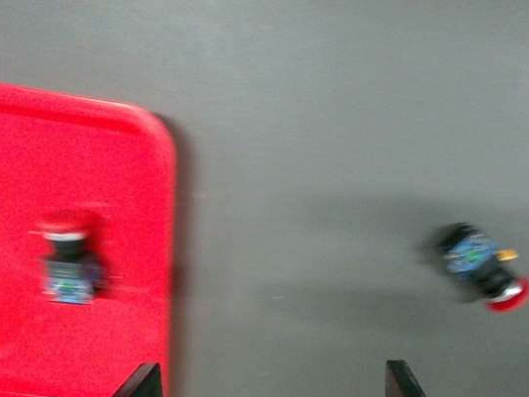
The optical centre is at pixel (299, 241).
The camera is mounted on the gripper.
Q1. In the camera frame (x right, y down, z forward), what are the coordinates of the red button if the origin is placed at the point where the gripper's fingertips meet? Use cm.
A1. [-18.1, -4.6, 15.0]

